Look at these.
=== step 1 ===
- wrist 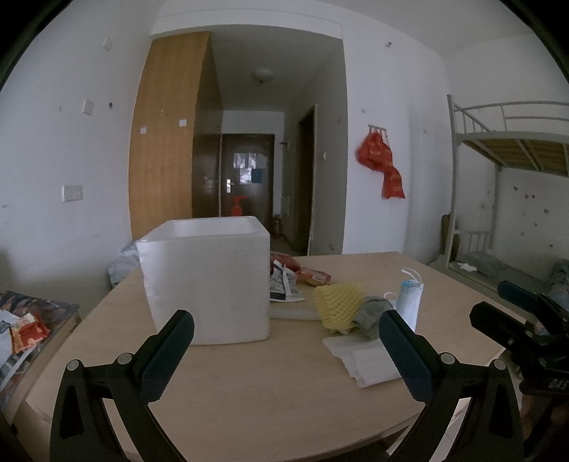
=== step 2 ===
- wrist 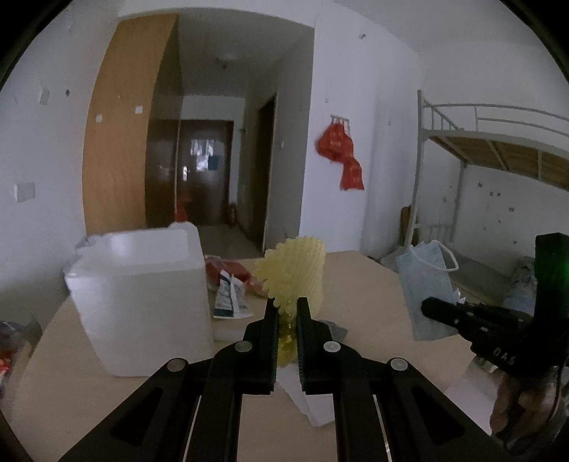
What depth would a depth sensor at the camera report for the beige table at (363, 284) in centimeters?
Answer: 55.0 cm
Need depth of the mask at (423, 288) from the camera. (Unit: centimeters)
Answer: 15.9 cm
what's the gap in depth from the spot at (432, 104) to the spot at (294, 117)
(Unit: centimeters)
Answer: 58.9 cm
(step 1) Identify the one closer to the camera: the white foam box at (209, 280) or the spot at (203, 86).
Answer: The white foam box at (209, 280)
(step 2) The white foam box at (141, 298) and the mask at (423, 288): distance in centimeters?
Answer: 26.9 cm
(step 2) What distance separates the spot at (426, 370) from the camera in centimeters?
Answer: 25.9 cm
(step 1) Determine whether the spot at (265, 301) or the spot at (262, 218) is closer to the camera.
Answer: The spot at (265, 301)
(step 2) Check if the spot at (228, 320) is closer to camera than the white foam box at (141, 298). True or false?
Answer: False
